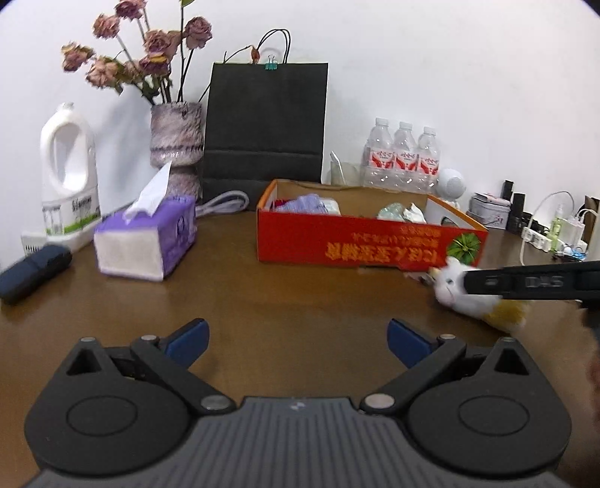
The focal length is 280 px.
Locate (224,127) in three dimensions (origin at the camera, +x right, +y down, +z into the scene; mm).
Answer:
(-155, -258, 528)

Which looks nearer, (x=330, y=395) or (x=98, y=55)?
(x=330, y=395)

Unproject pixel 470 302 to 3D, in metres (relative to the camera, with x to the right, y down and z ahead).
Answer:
(0.174, 0.052, 0.246)

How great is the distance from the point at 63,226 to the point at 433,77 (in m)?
0.854

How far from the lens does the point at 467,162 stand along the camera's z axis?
0.643 metres

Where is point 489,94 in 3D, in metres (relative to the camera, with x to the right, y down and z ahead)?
(0.534, -0.441, 0.558)

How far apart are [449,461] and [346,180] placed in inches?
25.94

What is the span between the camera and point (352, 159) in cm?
65.8

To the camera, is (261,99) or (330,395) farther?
(261,99)

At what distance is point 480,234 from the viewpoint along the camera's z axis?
33.6 cm

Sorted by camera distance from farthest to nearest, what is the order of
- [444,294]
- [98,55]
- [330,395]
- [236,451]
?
[98,55]
[444,294]
[330,395]
[236,451]

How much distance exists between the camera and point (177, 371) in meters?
0.071

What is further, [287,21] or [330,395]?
[287,21]

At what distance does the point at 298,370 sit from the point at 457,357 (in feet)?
0.473

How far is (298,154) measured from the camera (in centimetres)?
54.9

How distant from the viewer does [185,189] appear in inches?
23.16

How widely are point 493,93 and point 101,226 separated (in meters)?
0.933

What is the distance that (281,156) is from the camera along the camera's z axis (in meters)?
0.551

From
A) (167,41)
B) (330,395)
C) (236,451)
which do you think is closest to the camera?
(236,451)

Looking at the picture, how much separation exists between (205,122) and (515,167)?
87.6 cm

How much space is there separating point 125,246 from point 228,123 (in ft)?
1.190

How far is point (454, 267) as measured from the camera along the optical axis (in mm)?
277

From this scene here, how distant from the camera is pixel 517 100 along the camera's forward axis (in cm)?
55.0
